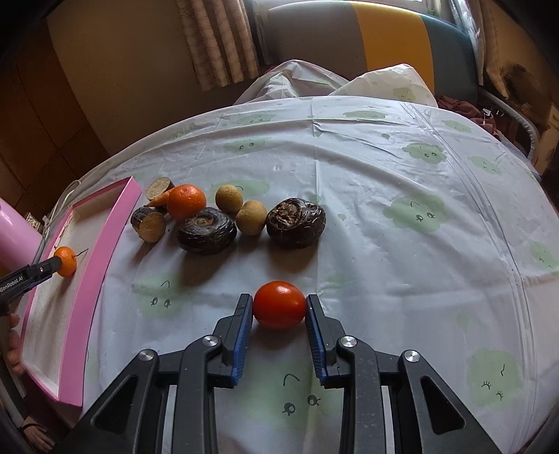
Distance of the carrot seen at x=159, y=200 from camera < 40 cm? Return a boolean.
true
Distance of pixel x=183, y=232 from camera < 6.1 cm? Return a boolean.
false
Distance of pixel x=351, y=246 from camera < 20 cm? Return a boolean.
true
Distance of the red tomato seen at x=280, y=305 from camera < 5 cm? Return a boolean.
false
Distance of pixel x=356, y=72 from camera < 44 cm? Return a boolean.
false
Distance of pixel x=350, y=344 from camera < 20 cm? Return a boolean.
true
